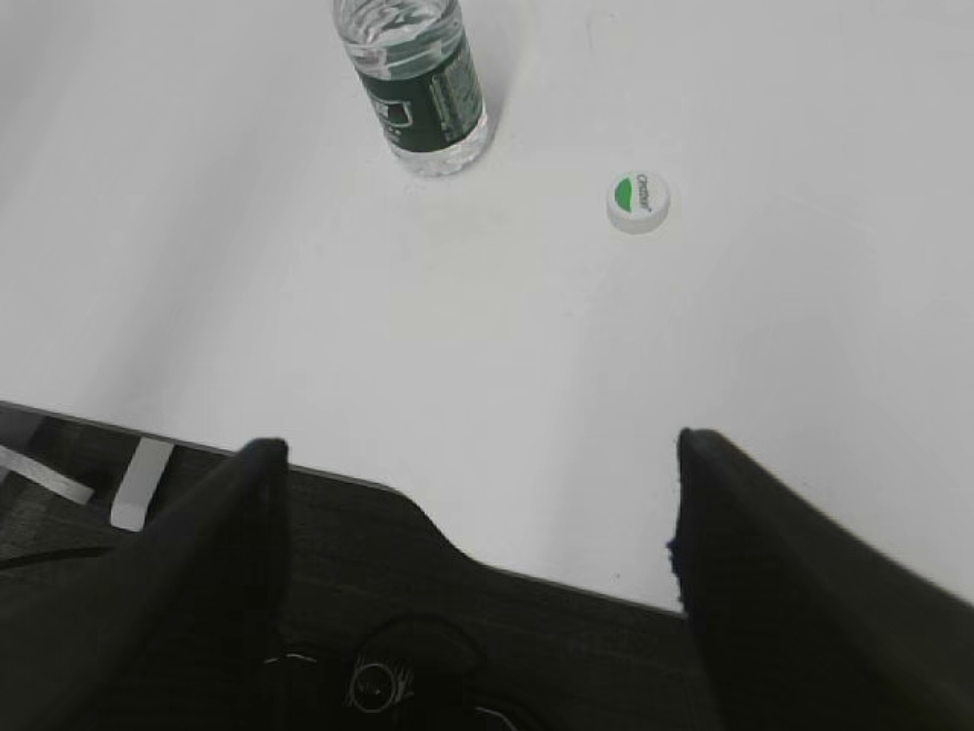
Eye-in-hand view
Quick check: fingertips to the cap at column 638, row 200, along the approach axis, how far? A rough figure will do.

27 centimetres more.

